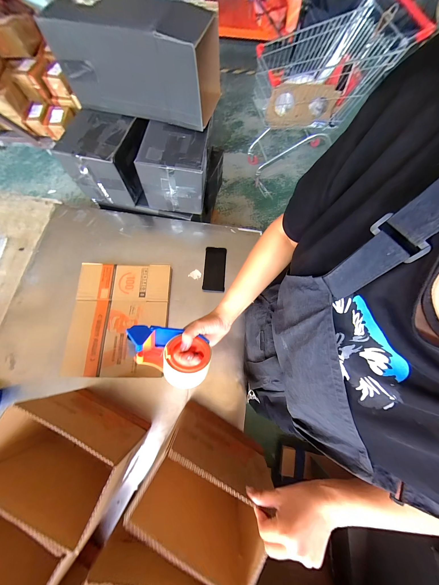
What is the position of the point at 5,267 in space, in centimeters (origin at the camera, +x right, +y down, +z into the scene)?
(-83.2, -9.9, 80.3)

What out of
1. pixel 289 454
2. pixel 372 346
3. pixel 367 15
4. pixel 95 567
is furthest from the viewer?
pixel 367 15

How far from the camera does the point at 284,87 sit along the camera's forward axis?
4.467 feet

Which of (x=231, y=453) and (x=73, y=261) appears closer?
(x=231, y=453)

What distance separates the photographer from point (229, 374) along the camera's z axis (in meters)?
0.629

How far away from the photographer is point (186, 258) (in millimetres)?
736

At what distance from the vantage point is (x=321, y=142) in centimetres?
216.6

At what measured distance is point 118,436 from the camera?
45.9 centimetres

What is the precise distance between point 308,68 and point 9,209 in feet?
7.051

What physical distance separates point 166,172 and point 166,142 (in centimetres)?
10.8

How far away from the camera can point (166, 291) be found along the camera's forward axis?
686mm

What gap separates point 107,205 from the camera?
85.1 cm

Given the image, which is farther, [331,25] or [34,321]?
[331,25]

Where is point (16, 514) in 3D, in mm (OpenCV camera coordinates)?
(-343, 375, 349)

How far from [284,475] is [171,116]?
5.590 feet

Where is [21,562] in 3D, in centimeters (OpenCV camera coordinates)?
(-38.8, 52.7, 40.4)

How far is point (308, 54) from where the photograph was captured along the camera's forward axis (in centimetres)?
158.3

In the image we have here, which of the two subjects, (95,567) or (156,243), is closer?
(95,567)

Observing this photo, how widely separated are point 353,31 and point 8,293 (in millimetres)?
2725

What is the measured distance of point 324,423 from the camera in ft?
0.816

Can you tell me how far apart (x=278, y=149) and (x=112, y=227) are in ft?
7.666

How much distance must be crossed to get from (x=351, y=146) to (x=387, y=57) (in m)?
1.980

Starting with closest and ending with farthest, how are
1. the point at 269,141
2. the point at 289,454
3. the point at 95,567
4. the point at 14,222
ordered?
the point at 95,567 < the point at 14,222 < the point at 289,454 < the point at 269,141
